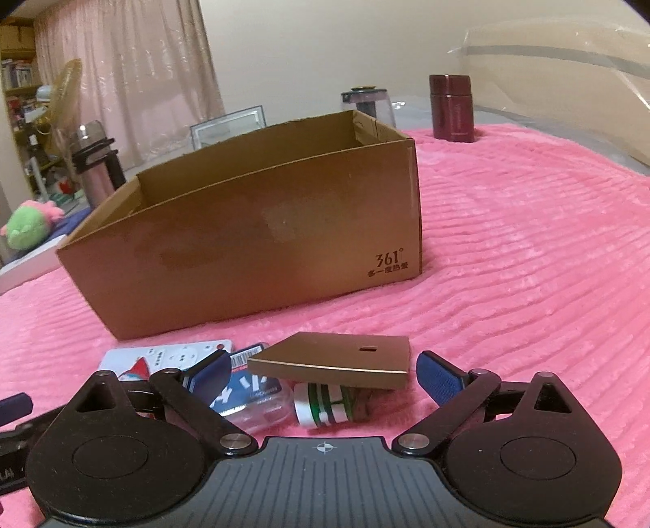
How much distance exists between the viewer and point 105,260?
218 millimetres

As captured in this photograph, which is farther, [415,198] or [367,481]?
[415,198]

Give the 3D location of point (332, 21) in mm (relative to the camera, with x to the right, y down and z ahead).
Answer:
(43, -1162, 1001)

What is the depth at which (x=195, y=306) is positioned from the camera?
10.25 inches

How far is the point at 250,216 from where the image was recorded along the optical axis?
0.214m

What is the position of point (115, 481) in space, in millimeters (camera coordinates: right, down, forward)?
(-39, 37, 37)

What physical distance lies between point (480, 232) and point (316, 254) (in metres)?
0.204

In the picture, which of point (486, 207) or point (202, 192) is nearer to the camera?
point (202, 192)

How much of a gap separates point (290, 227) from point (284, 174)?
0.138ft

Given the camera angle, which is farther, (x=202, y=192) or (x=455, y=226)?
(x=455, y=226)

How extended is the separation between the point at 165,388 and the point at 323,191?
170 millimetres

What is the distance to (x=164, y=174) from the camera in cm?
37.2

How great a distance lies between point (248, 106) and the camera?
1.167m

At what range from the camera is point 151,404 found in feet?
0.248

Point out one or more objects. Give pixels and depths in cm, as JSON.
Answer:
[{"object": "flat gold box", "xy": [337, 357], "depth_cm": 15.1}, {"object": "jar", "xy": [367, 99], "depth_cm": 55.5}, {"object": "bottle", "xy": [252, 402], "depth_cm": 16.9}, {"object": "dark red flask", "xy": [453, 108], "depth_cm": 60.4}]

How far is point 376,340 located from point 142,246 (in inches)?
7.65

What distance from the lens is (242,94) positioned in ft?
3.703

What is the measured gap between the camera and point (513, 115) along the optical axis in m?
0.990
